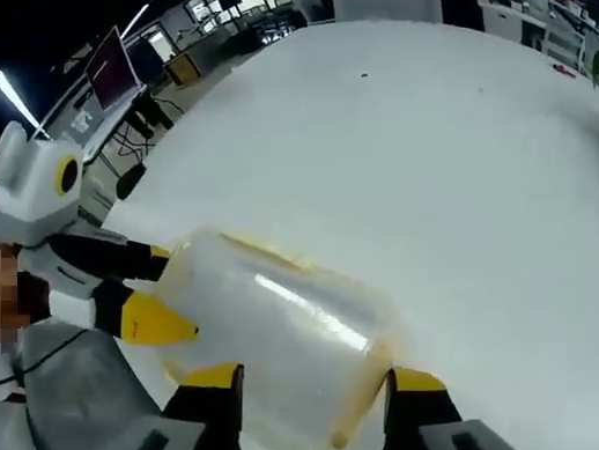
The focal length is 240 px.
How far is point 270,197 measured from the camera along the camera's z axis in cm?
28.3

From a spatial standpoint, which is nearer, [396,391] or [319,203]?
[396,391]

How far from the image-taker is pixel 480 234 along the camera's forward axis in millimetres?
175

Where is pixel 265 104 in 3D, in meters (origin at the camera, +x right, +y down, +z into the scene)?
(-0.065, -0.228, 0.418)

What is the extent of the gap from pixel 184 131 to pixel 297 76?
29.0 centimetres

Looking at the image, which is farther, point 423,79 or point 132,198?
point 132,198

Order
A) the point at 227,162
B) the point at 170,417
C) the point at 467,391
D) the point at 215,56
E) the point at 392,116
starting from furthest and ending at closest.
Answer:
the point at 215,56 → the point at 227,162 → the point at 392,116 → the point at 467,391 → the point at 170,417

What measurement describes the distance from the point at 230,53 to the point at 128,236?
4.500 m

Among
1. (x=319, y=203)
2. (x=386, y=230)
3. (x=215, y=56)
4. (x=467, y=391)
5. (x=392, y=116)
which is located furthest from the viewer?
(x=215, y=56)

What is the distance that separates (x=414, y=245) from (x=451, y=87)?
0.961 ft

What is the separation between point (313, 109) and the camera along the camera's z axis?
0.351 meters

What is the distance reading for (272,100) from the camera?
0.420 m

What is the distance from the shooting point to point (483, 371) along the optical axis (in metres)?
0.120

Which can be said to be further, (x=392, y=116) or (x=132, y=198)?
(x=132, y=198)

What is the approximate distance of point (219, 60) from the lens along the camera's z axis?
3.479 metres

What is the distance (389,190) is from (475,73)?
13.44 inches

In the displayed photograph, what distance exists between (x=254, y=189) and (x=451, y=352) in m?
0.272

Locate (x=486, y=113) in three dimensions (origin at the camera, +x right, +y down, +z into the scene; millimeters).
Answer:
(254, -163, 239)

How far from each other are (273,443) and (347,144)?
0.325 metres

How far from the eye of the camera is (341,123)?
0.311 meters

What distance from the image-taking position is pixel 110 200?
4.838 ft

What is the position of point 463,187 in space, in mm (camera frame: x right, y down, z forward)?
(163, -41, 203)

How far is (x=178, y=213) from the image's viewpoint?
0.340 metres
